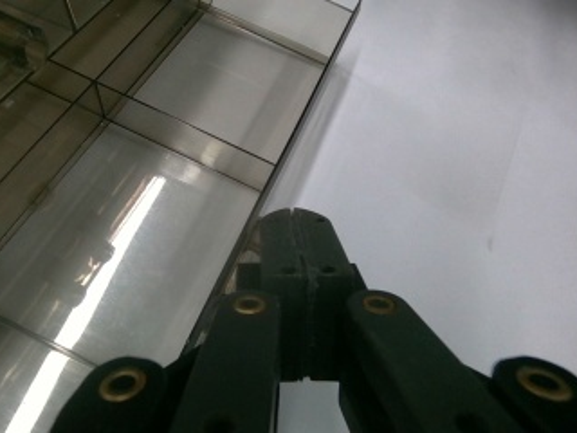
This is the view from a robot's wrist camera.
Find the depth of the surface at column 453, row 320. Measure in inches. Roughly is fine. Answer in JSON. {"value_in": 5}
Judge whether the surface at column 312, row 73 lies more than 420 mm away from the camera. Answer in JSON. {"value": false}
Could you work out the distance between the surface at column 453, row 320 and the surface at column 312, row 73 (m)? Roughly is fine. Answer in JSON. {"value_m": 0.11}
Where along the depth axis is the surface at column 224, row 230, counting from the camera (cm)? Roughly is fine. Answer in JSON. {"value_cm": 13}
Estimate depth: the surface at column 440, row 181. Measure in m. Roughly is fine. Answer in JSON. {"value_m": 0.16}
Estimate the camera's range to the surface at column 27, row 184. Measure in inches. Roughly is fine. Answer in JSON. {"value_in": 5}
